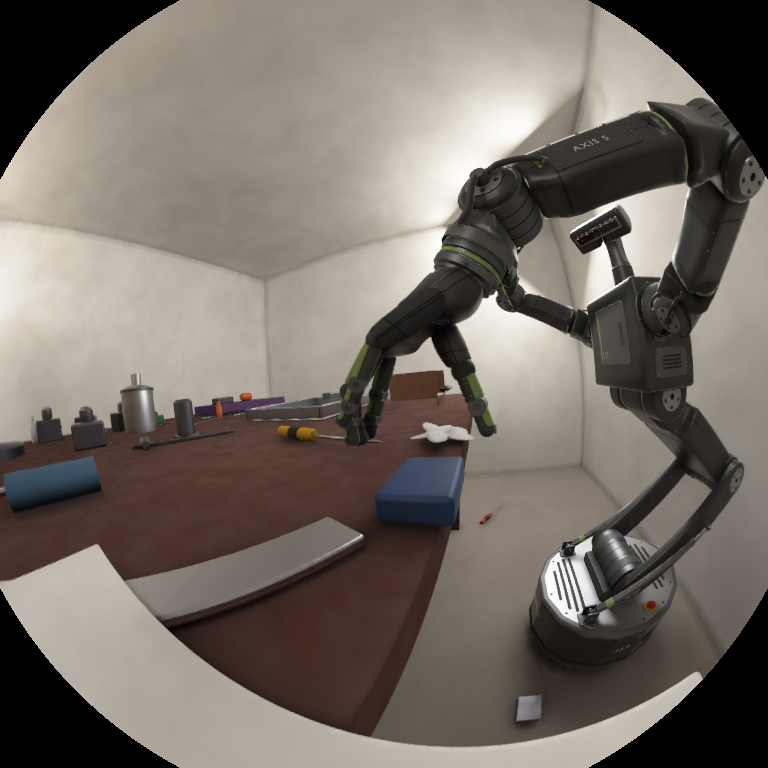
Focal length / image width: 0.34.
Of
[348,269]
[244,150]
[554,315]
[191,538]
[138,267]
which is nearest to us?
[191,538]

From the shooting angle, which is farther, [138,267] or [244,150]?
[138,267]

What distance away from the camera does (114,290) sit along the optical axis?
1167 millimetres

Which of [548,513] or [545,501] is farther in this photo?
[545,501]

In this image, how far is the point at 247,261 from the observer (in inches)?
89.88

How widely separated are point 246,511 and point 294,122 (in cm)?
162.7

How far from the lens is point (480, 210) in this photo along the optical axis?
17.0 centimetres

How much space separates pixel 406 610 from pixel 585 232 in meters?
0.780

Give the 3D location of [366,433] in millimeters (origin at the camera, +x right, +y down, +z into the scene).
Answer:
(-17, 48, 249)

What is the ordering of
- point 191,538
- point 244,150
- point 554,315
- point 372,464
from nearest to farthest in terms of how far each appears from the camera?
point 191,538 → point 372,464 → point 554,315 → point 244,150

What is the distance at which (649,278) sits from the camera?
305mm

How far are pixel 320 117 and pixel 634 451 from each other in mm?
2456

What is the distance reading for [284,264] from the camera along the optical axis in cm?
255.2

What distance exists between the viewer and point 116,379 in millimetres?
1235

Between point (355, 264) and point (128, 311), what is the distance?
85.04 inches

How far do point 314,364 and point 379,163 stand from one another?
196.8 cm

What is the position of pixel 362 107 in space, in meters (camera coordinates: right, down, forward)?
(-0.108, -1.386, 0.783)

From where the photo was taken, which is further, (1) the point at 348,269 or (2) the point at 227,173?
(1) the point at 348,269

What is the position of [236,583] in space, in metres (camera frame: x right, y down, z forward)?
(-0.091, 0.123, 0.110)

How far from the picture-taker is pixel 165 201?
102.8cm

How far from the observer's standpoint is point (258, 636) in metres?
0.080

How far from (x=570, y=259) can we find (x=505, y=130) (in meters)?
1.160

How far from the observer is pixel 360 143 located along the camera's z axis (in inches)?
41.67
